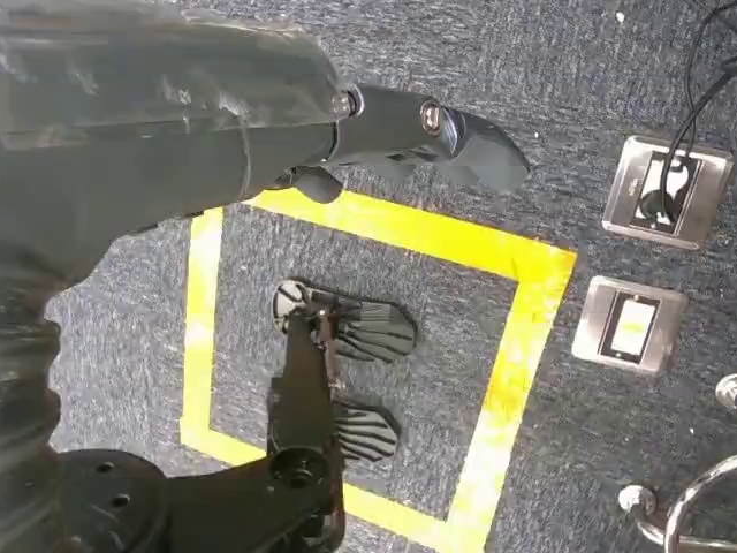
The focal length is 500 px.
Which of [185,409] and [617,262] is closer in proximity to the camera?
[617,262]

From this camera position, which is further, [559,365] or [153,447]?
[153,447]

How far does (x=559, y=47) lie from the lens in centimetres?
50.7

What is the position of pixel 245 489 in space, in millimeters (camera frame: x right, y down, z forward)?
(-82, 143, 338)

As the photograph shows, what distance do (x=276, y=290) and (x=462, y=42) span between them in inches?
15.70

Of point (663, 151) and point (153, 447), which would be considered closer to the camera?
point (663, 151)

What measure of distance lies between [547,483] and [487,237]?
0.331m

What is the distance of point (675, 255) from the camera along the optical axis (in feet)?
1.684

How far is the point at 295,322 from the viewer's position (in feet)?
2.067

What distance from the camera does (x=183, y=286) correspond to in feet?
2.547

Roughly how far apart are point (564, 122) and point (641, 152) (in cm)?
8.4

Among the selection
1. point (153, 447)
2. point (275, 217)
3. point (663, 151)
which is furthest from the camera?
point (153, 447)

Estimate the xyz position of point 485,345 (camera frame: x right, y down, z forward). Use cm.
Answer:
(14.6, 8.6, 61.8)

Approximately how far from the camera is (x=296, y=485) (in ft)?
1.172

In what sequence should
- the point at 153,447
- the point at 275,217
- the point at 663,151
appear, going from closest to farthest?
1. the point at 663,151
2. the point at 275,217
3. the point at 153,447

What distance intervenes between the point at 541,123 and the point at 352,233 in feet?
0.857

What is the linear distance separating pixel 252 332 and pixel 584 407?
0.467 metres

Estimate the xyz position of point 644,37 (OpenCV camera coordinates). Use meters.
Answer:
(0.272, -0.235, 0.477)

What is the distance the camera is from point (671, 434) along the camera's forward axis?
0.560 metres

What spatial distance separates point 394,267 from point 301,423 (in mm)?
268

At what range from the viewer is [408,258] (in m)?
0.628

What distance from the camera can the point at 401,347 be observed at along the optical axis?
0.653 meters

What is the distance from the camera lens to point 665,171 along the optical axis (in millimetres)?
388
